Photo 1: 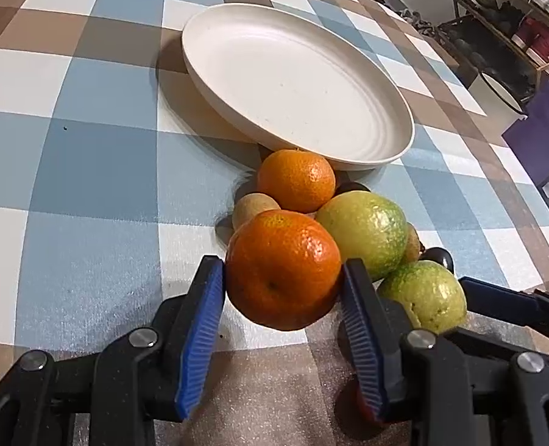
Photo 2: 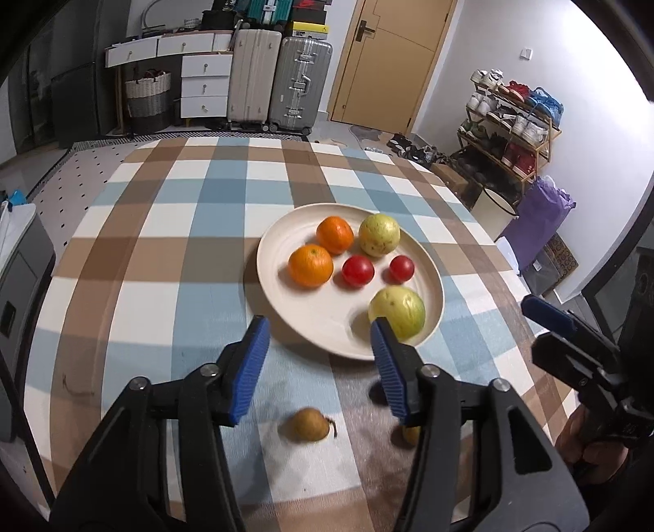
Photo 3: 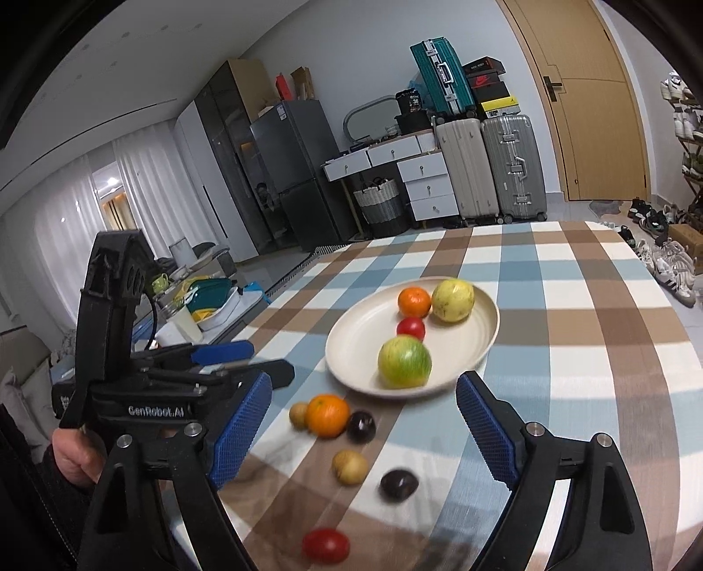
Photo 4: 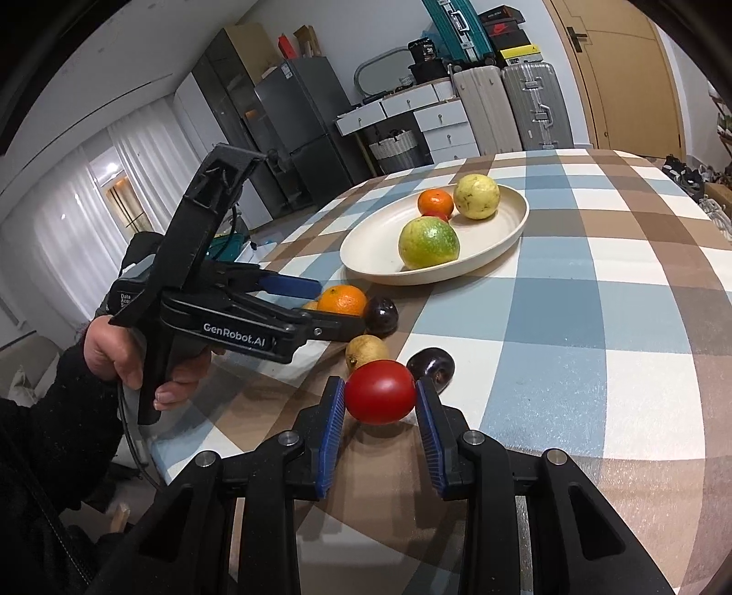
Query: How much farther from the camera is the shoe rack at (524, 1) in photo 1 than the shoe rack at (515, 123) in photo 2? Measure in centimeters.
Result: 17.8
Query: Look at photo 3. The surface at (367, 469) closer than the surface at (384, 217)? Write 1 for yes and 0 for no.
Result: 1
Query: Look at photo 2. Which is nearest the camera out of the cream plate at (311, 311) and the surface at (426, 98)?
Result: cream plate at (311, 311)
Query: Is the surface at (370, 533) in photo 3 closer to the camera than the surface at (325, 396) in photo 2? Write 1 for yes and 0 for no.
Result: 1
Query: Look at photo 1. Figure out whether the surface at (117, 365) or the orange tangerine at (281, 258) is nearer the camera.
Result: surface at (117, 365)
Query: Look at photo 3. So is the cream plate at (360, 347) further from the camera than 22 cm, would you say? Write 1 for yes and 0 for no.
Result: 1
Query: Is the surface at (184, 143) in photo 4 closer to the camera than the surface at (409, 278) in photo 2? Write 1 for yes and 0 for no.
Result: 0
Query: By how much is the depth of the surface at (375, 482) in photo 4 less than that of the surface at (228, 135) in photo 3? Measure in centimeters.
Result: 263.5
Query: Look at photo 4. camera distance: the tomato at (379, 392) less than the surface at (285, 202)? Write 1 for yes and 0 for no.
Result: 1
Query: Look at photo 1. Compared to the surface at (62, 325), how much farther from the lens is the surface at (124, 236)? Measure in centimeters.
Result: 4.0
